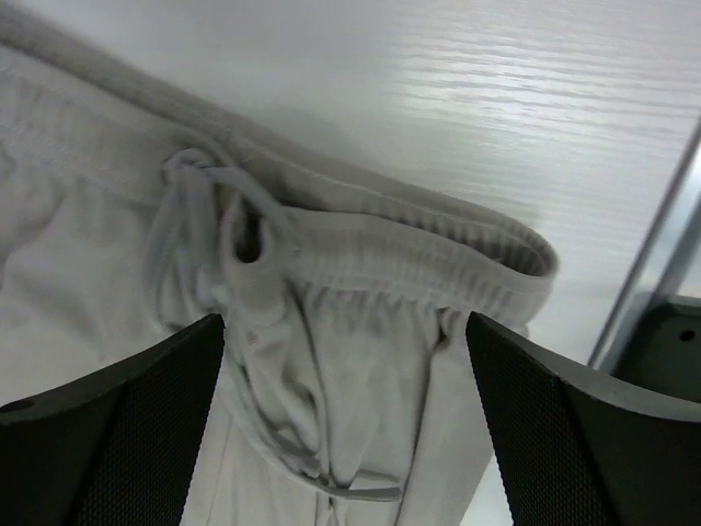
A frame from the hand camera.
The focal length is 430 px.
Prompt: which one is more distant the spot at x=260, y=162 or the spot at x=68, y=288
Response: The spot at x=68, y=288.

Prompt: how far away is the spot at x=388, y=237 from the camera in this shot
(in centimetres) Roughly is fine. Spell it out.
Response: Seventeen centimetres.

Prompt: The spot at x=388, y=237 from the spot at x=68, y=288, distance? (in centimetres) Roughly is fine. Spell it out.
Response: Fourteen centimetres.

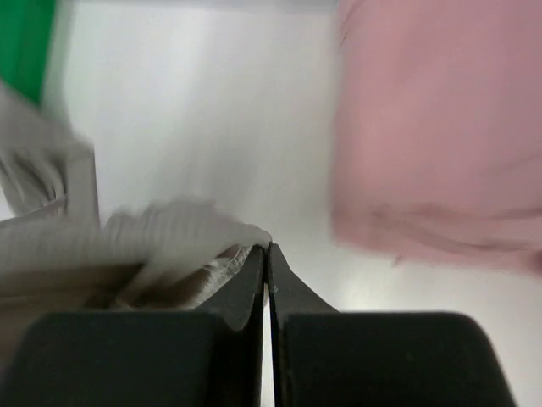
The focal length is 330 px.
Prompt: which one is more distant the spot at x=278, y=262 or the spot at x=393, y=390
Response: The spot at x=278, y=262.

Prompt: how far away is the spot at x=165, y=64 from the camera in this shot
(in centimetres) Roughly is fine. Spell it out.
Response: Forty-four centimetres.

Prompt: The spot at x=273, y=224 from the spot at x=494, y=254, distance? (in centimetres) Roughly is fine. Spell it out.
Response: Twenty-two centimetres.

